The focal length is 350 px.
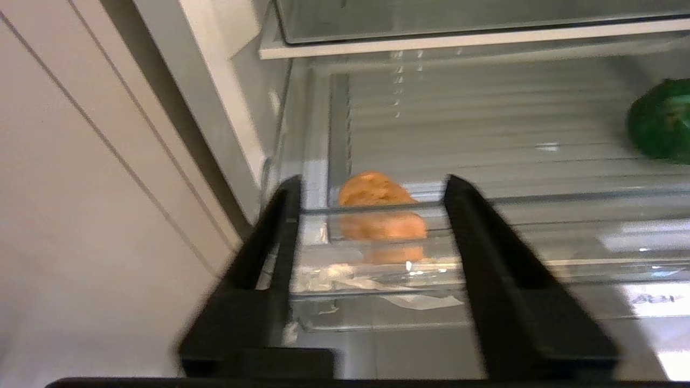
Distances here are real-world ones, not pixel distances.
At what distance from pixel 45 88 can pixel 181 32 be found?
0.139m

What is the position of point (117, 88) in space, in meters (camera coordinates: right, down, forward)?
(-0.182, -0.082, 0.276)

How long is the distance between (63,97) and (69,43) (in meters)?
0.056

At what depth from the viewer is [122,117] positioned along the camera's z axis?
29.9cm

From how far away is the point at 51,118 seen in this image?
0.295 m

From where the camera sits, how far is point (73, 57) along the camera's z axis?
25.2 centimetres

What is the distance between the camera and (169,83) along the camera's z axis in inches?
11.95

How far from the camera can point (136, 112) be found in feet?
0.973

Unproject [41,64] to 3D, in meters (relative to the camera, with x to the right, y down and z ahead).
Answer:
(-0.223, -0.092, 0.254)

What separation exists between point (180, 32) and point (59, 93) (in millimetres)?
134

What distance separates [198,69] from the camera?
247mm

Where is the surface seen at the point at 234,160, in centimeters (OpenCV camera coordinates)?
(-10.3, -2.8, 32.0)

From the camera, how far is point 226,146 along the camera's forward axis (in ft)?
1.003

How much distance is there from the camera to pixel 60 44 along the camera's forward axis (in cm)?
24.4

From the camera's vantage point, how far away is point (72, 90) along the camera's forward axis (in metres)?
0.274

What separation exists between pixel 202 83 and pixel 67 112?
135mm
